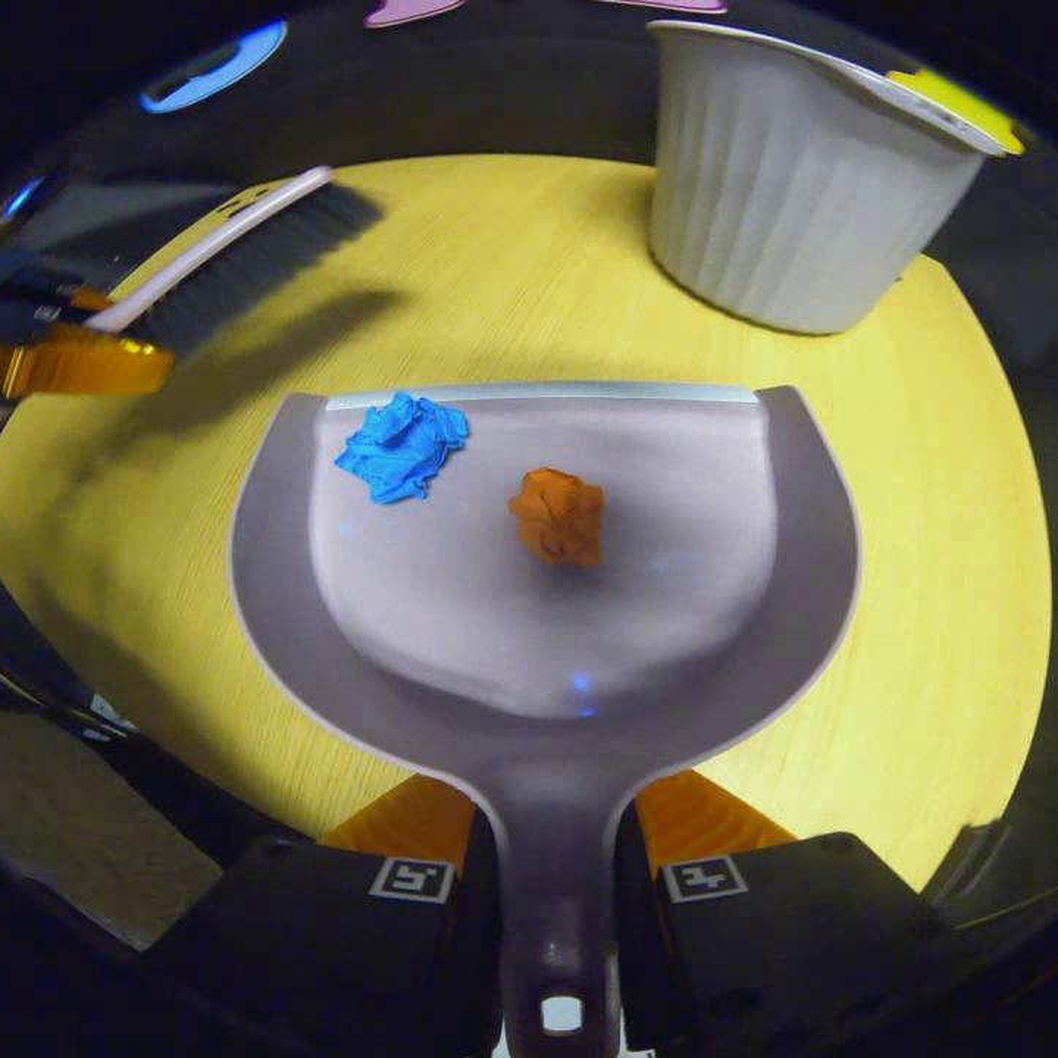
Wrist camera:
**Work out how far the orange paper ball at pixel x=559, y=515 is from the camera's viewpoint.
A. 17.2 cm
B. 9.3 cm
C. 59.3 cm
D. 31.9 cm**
A

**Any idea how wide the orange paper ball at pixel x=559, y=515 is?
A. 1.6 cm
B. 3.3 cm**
B

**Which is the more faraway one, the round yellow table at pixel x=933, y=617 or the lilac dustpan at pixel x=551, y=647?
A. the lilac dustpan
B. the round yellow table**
B

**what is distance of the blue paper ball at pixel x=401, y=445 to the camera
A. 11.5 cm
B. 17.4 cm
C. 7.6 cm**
B

